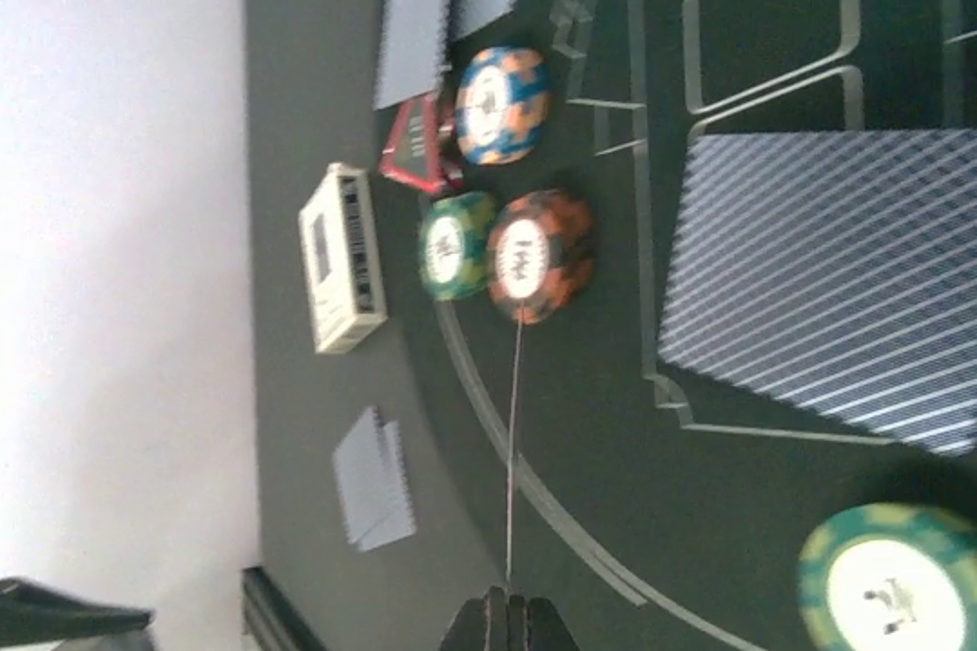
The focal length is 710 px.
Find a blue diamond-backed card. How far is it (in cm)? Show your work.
Location: (843, 258)
Edge pixels: (802, 407), (878, 131)
Size in the image = √((878 − 802)² + (407 − 131)²) = 286 px
Real size ≈ 6.2 cm
Distance = focal length × real size / size in the image = 710 × 6.2 / 286 = 15.4 cm
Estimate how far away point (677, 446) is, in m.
0.205
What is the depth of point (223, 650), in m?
0.751
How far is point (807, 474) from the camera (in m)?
0.169
